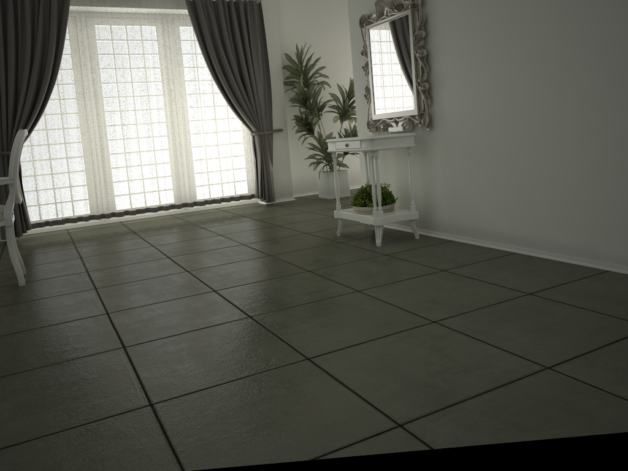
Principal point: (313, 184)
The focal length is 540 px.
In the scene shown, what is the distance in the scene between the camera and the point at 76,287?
3.49 metres

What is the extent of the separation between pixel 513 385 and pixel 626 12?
1.98 meters

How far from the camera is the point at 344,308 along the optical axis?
103 inches

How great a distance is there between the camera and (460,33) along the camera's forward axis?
3689 mm

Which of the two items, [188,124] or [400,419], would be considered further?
[188,124]

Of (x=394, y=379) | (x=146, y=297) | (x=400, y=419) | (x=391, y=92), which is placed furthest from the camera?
(x=391, y=92)

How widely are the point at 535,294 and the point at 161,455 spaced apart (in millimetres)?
1856

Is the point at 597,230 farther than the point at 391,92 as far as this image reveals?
No

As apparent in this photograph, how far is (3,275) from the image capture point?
159 inches

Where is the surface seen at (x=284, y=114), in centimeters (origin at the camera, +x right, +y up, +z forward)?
(-39, 93, 727)

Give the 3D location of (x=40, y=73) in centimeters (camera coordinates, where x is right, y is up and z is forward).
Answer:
(-290, 118, 575)

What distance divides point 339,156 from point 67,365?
16.6ft

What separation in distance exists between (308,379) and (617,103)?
82.8 inches

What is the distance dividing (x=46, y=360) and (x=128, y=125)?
4.36 m

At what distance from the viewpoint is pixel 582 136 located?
296 centimetres

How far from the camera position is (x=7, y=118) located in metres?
5.65

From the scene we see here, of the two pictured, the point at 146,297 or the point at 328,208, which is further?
the point at 328,208

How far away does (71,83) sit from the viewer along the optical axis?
19.6ft

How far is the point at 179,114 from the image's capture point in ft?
21.7

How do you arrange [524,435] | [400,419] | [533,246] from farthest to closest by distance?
1. [533,246]
2. [400,419]
3. [524,435]

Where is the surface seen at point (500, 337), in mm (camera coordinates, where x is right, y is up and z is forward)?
(727, -598, 2114)

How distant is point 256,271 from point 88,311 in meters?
1.04

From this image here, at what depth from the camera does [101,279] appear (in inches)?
144
